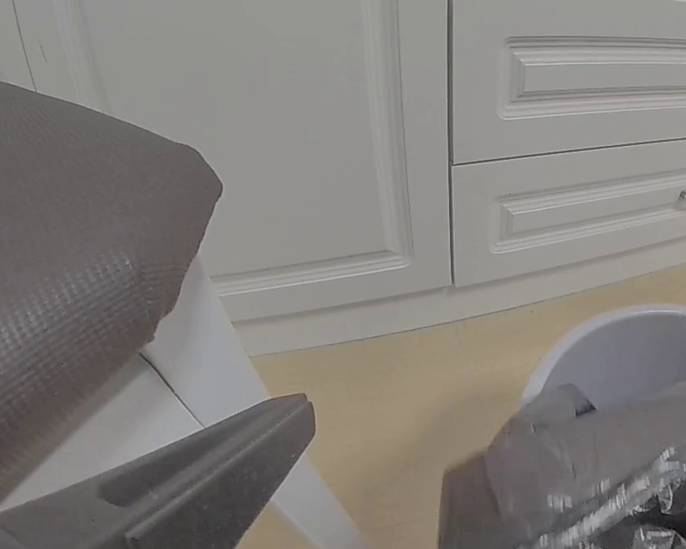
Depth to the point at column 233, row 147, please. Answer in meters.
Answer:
0.412
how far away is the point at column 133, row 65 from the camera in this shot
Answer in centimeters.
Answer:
35.8
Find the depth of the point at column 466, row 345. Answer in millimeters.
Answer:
571
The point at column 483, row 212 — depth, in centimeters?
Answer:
47.1
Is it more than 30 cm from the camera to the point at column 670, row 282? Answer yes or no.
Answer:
Yes
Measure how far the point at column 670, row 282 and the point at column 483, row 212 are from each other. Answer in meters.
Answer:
0.381
